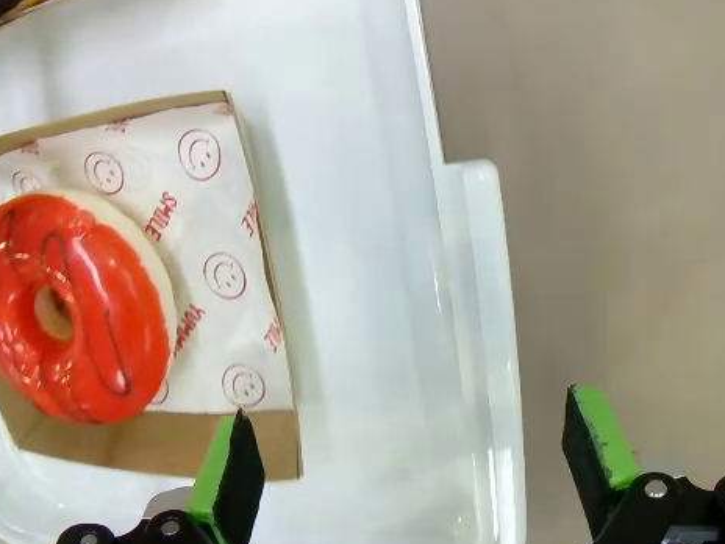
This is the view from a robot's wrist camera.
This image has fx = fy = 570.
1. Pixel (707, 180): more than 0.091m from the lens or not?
Yes.
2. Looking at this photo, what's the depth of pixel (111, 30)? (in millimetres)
Somewhere near 180mm.
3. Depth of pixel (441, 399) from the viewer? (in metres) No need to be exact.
0.20m or so.
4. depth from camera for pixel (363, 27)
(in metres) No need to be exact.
0.17m, roughly.
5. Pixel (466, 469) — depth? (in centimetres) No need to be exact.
21cm.
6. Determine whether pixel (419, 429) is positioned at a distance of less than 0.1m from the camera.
No.
